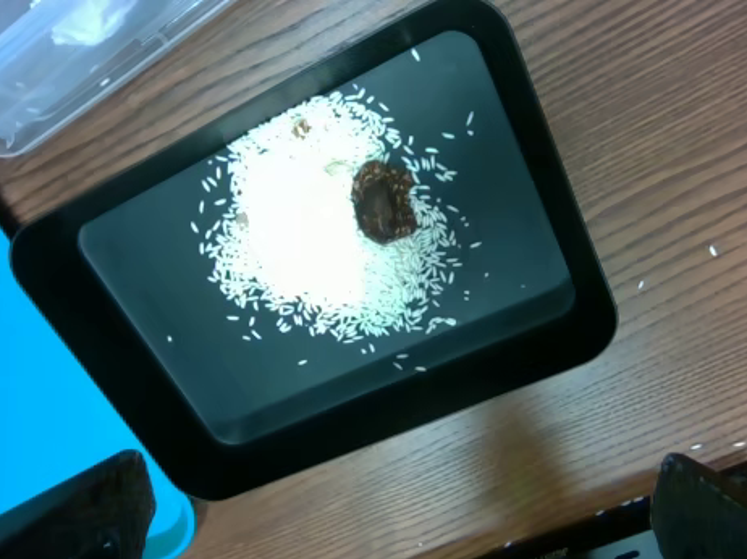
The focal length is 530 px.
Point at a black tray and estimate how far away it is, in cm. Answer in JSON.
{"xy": [240, 417], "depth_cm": 34.1}
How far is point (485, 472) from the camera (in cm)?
35.1
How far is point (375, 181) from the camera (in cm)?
27.8
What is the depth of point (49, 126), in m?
0.28
